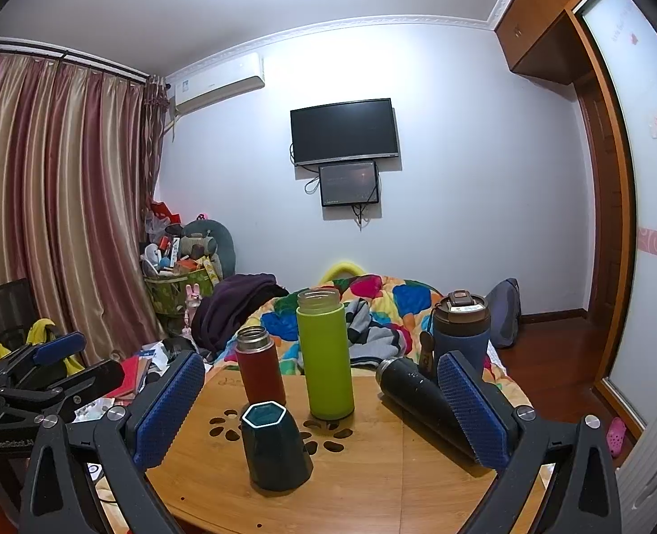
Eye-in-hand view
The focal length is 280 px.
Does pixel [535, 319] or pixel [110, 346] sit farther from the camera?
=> pixel [535, 319]
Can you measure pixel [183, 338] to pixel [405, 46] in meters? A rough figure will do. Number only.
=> 2.4
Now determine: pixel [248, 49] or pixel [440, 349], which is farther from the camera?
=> pixel [248, 49]
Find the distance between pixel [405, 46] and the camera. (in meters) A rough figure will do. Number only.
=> 1.6
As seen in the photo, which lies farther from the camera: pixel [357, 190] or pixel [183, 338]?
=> pixel [357, 190]
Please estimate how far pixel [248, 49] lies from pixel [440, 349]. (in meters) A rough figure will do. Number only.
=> 2.7
